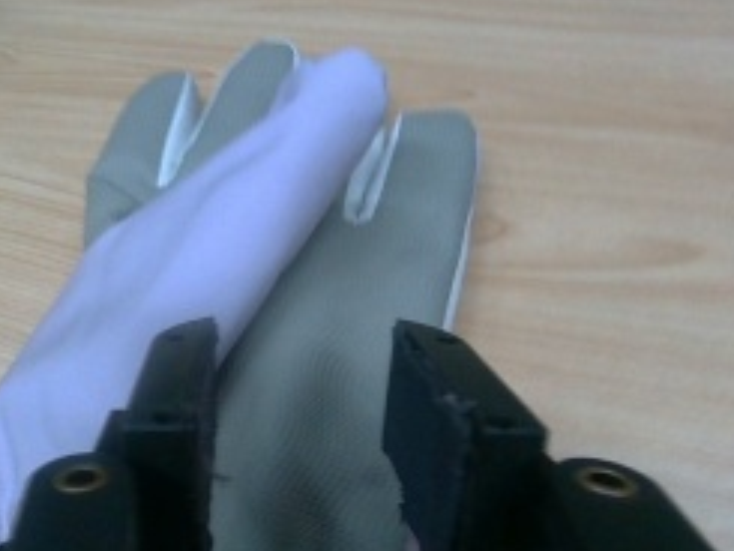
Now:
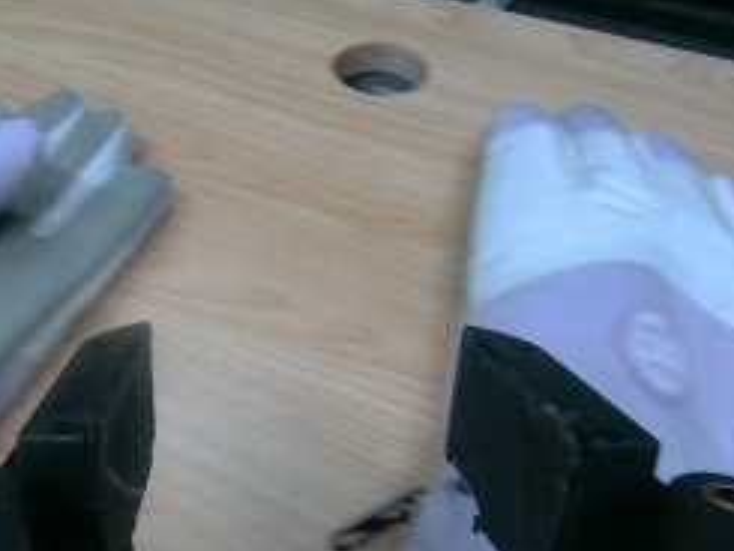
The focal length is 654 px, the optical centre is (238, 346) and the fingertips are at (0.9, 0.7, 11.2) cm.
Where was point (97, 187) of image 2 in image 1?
[390, 146]
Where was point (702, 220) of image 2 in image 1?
out of view
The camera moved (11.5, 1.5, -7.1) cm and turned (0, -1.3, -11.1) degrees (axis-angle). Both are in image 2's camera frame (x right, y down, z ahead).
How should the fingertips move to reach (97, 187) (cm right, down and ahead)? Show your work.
Match in image 1: (390, 146)
Lens distortion: small
Corrected for the turn = (390, 146) rotated by (0, 1.3, 11.1) degrees = (442, 179)
Shift in x = 442 - 97 = 345 px
Pixels from centre = 442 - 238 = 204 px
Depth = (focal length * move right - pixels from centre * move ahead) / shift = (654 * 11.5 - 204 * (-7.1)) / 345 = (7521 - (-1448.4)) / 345 = 8969.4 / 345 = 26.0 cm
Right of the camera = (x - centre x) * depth / focal length = (97 - 238) * 26.0 / 654 = -5.6 cm
Down from the camera = (y - centre y) * depth / focal length = (187 - 346) * 26.0 / 654 = -6.3 cm
Offset = (right, down, depth) - fingertips = (-5.6, -6.3, 26.0) - (0.9, 0.7, 11.2) = (-6.5, -7.0, 14.8) cm
Would closing now pinch that exact spot? no
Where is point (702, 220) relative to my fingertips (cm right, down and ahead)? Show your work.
Match in image 1: out of view, so can't triangulate
Depth ~ 22.0 cm
Right of the camera ~ 15.8 cm
Down from the camera ~ -4.3 cm
Offset = (right, down, depth) - fingertips = (15.8, -4.3, 22.0) - (0.9, 0.7, 11.2) = (14.9, -5.0, 10.8) cm
Would closing now pinch that exact spot? no
